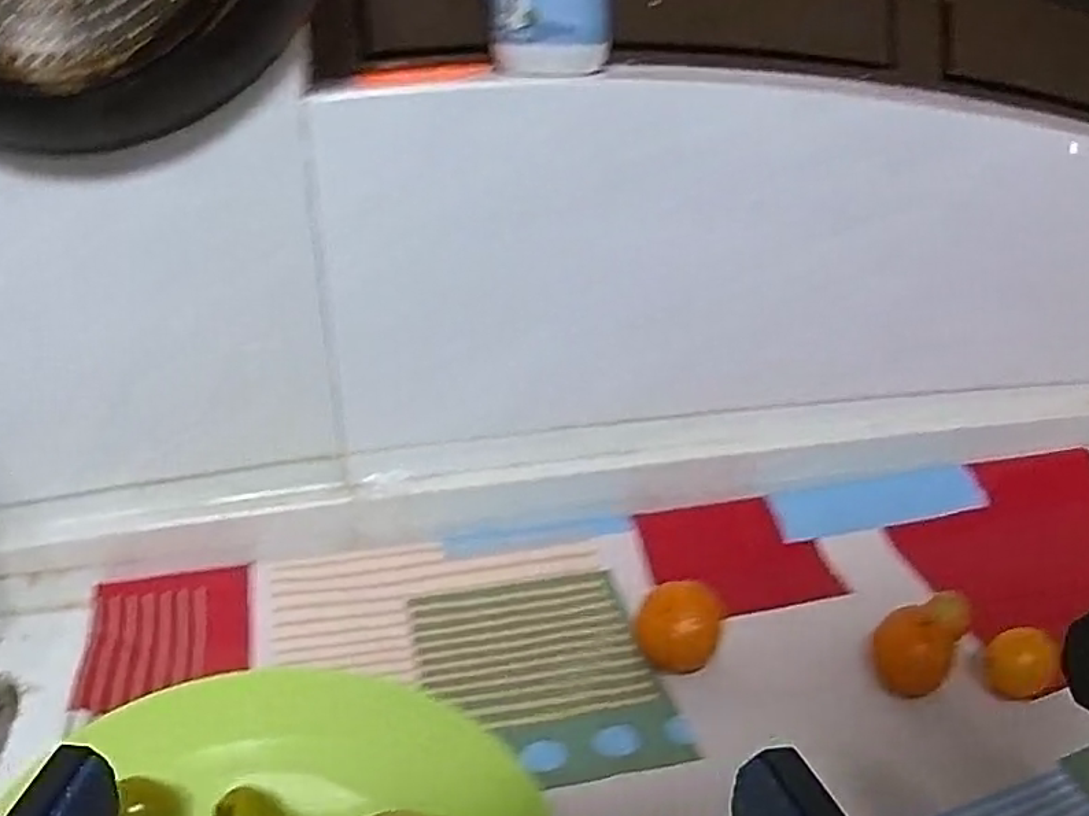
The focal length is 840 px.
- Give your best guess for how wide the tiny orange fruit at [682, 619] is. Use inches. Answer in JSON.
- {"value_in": 1.6}
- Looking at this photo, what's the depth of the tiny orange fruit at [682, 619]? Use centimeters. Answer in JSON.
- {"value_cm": 35.3}
